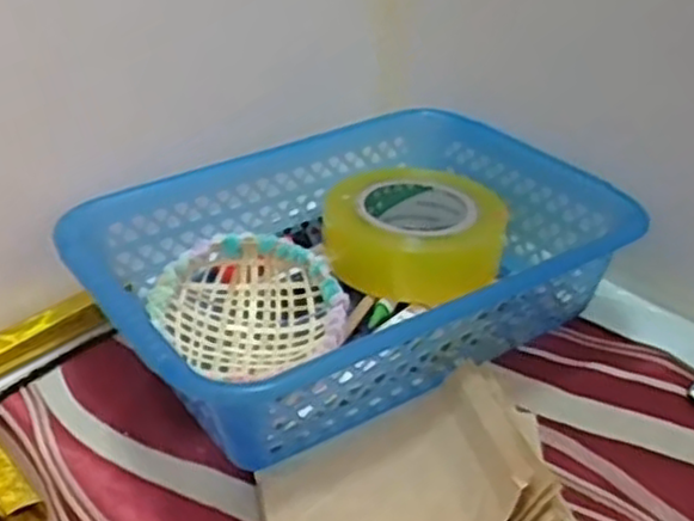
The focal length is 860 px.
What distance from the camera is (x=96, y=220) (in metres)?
0.545

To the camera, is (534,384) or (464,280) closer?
(534,384)

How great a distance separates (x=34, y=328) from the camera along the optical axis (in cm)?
55.4

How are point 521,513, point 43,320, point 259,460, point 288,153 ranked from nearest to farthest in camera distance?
point 521,513, point 259,460, point 43,320, point 288,153

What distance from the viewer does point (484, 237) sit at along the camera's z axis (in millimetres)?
586

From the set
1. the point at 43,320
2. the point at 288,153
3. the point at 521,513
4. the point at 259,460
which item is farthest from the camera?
the point at 288,153

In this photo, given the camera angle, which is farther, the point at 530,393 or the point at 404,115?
the point at 404,115

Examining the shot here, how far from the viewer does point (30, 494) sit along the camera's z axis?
18.13 inches

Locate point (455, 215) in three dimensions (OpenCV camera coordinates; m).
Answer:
(0.080, -0.033, 0.634)

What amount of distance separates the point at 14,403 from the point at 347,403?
21.0 centimetres

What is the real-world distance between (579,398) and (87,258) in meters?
0.307

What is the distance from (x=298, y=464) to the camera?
47.7 centimetres

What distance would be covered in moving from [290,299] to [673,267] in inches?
10.18

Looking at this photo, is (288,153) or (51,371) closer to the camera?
(51,371)

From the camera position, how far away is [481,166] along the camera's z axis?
2.148 feet

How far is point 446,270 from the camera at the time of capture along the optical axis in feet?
1.917

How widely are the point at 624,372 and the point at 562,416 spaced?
0.063m

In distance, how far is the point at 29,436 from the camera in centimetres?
50.4

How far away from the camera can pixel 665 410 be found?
0.517 metres

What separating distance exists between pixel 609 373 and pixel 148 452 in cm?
28.9

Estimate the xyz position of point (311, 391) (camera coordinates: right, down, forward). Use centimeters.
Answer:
(-1.8, 6.7, 44.1)

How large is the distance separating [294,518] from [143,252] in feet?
0.784

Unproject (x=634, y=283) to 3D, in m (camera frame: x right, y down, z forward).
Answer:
(0.207, 0.017, 0.615)
